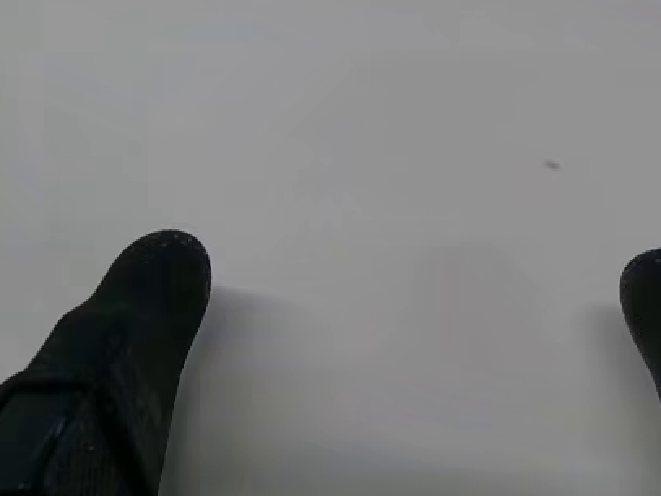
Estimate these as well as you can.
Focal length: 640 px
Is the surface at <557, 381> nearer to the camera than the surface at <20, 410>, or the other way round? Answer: the surface at <20, 410>
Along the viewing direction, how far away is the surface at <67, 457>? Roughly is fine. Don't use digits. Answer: six centimetres
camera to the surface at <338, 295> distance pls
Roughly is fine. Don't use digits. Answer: eleven centimetres
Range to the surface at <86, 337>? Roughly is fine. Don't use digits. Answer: seven centimetres
